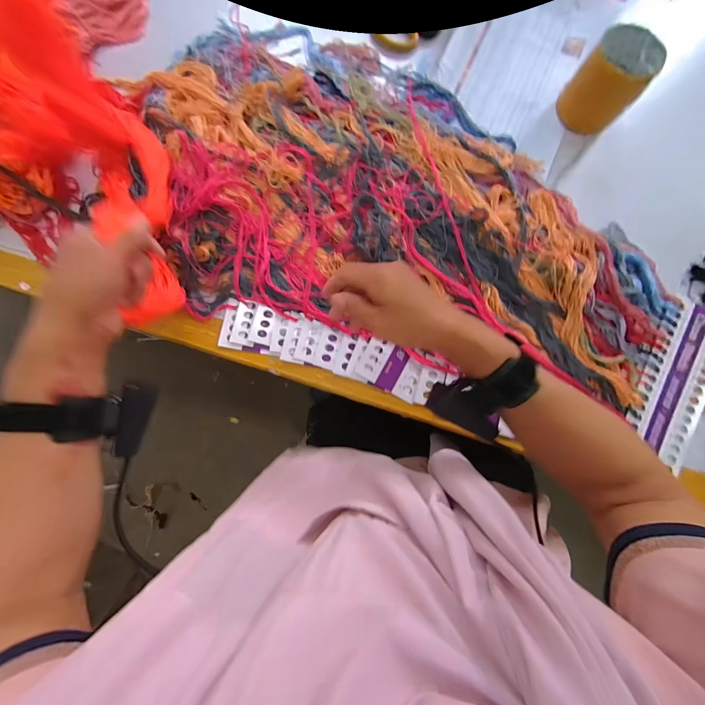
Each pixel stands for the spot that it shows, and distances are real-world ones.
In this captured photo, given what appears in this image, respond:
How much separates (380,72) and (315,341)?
0.423 metres

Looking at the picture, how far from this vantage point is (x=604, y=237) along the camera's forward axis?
0.410 meters

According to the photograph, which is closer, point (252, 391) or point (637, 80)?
point (637, 80)

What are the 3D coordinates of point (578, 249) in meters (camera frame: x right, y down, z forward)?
(0.294, -0.134, 0.400)

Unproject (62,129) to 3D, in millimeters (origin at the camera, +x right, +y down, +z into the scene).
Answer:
(-399, -308, 424)

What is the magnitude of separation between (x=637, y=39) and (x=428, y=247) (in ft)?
1.252

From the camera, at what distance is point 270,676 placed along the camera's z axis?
0.160 m

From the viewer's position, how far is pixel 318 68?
460mm

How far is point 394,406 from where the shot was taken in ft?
1.256

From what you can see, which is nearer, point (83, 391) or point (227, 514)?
point (83, 391)

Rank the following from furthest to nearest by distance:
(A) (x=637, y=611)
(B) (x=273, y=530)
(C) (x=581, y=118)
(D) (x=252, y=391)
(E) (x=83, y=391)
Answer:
(D) (x=252, y=391) → (C) (x=581, y=118) → (B) (x=273, y=530) → (E) (x=83, y=391) → (A) (x=637, y=611)

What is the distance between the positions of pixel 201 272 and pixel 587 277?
0.490 metres

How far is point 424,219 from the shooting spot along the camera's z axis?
1.284ft

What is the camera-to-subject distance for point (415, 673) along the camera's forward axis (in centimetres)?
14.2

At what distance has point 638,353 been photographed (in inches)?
15.53

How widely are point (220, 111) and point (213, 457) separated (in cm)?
100.7

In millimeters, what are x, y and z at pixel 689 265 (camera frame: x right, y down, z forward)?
(469, -122, 429)

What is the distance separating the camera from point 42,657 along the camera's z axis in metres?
0.182

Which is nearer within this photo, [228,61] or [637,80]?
[637,80]

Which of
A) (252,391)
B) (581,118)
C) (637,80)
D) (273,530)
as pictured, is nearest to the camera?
(273,530)

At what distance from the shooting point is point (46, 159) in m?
0.425

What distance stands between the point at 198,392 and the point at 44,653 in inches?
36.96

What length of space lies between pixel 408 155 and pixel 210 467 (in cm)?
109.4
